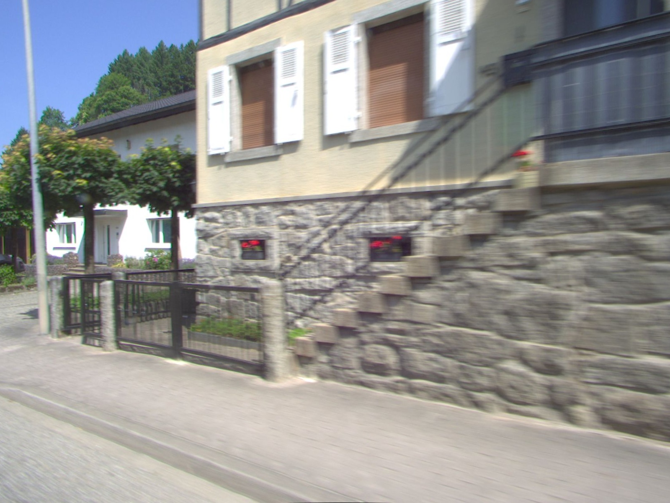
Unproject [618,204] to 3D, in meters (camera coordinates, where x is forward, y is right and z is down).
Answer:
(3.02, 2.09, -0.33)

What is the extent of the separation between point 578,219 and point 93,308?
273 inches

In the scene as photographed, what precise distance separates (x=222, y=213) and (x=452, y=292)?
14.8 ft

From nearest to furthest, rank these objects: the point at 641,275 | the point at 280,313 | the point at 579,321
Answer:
1. the point at 641,275
2. the point at 579,321
3. the point at 280,313

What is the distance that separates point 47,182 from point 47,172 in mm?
342

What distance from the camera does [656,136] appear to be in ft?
9.38

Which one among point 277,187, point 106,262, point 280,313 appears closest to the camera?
point 280,313

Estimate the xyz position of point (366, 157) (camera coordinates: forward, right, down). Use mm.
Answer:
(5502, 416, -1204)

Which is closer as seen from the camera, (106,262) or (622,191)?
(622,191)

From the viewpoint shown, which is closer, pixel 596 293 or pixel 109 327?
pixel 596 293

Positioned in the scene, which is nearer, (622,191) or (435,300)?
(622,191)

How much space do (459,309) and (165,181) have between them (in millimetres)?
7511

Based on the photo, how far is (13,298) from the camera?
12842 millimetres

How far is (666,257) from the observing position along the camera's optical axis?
9.42 feet

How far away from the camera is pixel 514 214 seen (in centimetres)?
340

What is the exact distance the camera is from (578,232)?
3162 millimetres

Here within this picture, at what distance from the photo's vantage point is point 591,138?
3.06m

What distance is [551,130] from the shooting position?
10.3 feet

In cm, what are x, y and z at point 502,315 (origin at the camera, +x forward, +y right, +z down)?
(343, 141, 51)

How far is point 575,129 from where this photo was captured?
3128 millimetres

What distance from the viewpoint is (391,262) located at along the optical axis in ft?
17.1

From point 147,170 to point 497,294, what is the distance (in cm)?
822

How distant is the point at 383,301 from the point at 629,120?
7.85 ft
